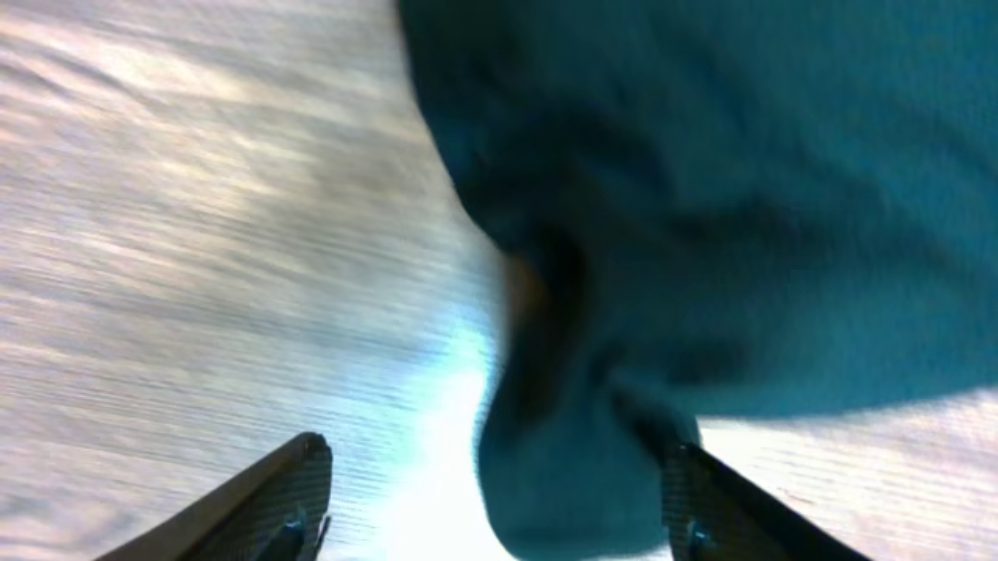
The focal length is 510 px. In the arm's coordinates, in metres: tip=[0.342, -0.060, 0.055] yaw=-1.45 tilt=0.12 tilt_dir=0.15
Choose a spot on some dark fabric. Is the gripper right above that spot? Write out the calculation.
Dark fabric: at (722, 155)
Spot straight below the gripper: (496, 321)
Error right in the image ~ 0.063 m
Error up in the image ~ 0.052 m
Image right, in the arm's axes = (cos(yaw), sin(yaw)) = (cos(-1.45), sin(-1.45)) = (0.121, -0.993)
Image up, in the arm's axes = (-sin(yaw), cos(yaw)) = (0.993, 0.121)
Move = error right * image right + error up * image up = 0.063 * (0.121, -0.993) + 0.052 * (0.993, 0.121) = (0.059, -0.056) m
Target = tip + move = (0.342, -0.060) + (0.059, -0.056) = (0.401, -0.116) m
Length of the move = sqrt(0.059**2 + (-0.056)**2) = 0.081 m
Lined up (within 0.02 m)? 0.081 >= 0.02, so no
